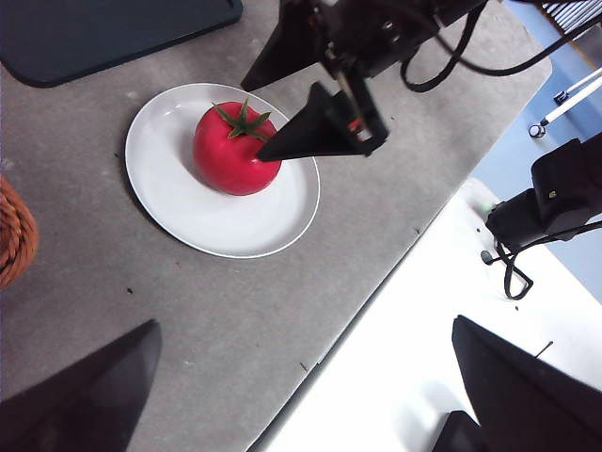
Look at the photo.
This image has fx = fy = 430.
Quick one: is the gripper right or left of the plate at <224, 225> in the frame?
=> Right.
If you use the basket at <20, 237> as a reference, is the plate at <224, 225> on the left or the right in the photo?
=> Right.
Should the robot move its gripper left or right to line up with the tomato at <230, 134>?
=> Left.
Is the basket at <20, 237> located up or down from the tomato at <230, 134>, as seen in the picture?
=> Down.
With the basket at <20, 237> as the destination, does the plate at <224, 225> travel closer to the camera or farther from the camera?
=> Closer.
In the wrist camera image, which vertical direction is the tomato at <230, 134> from the plate at <224, 225>? Reply with down or up.
=> Up.
Does moving the gripper forward 10 centimeters result in the fingertips stopping short of the tomato at <230, 134>?
=> Yes.
